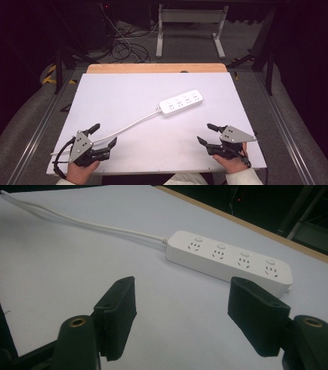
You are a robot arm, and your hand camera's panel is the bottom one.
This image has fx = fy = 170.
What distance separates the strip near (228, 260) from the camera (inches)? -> 10.3 in
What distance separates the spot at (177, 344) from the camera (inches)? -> 7.3 in
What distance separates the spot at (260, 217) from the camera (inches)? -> 63.0 in
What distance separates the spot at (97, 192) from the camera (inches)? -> 20.2 in
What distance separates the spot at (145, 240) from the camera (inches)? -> 13.3 in
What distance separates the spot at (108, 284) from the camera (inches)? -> 9.3 in
